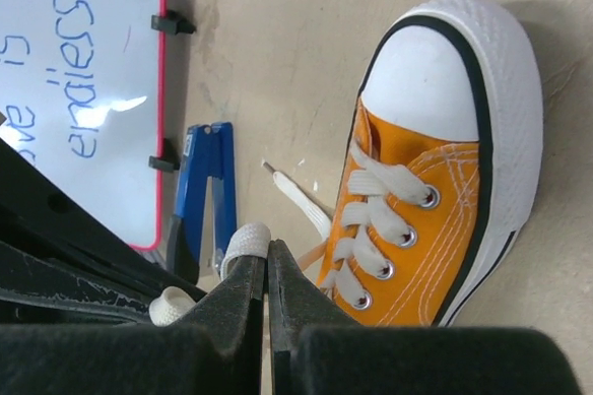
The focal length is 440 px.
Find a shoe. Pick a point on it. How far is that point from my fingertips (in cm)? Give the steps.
Where the fingertips would meet: pixel (266, 247), depth ~ 15.0 cm
Shoe: pixel (444, 148), depth ~ 15.1 cm
Ahead = object depth - fingertip depth = 15.1 - 15.0 = 0.1 cm
Right of the fingertips ~ 6.1 cm
Down from the fingertips ~ -3.4 cm
Distance = sqrt(ahead**2 + right**2 + down**2) = sqrt(0.1**2 + 6.1**2 + (-3.4)**2) = 7.0 cm
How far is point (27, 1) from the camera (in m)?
0.459
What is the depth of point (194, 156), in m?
0.379
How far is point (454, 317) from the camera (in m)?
0.204
